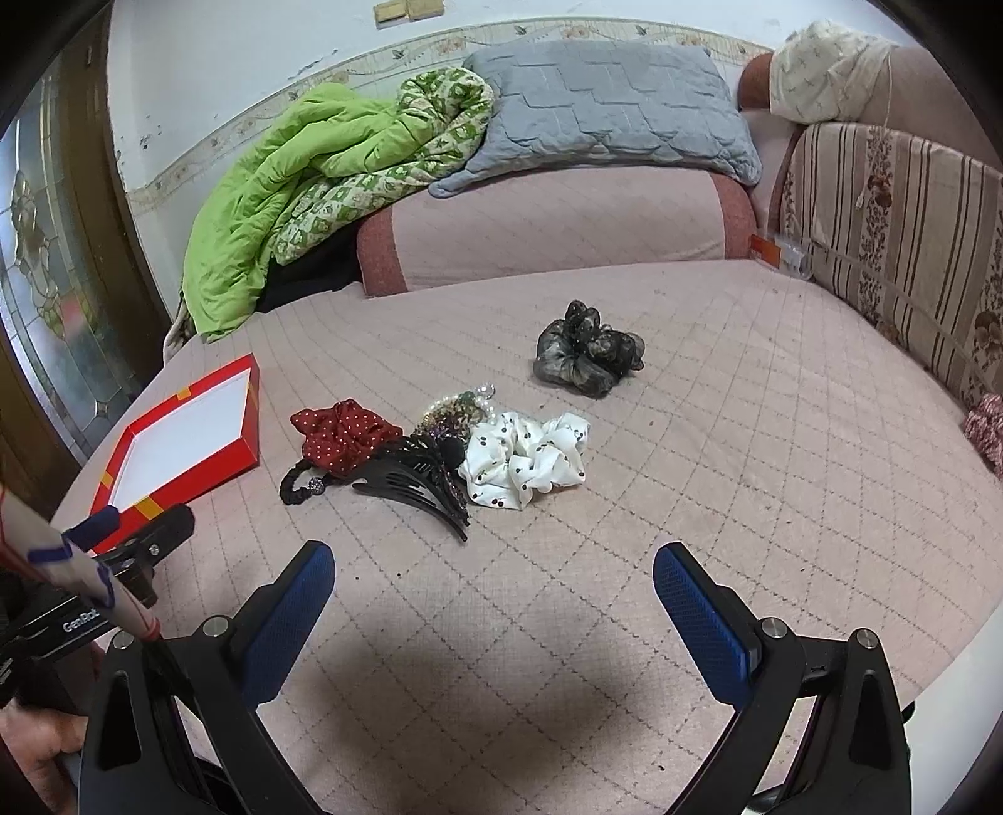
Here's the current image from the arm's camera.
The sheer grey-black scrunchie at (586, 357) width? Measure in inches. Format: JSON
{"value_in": 3.3}
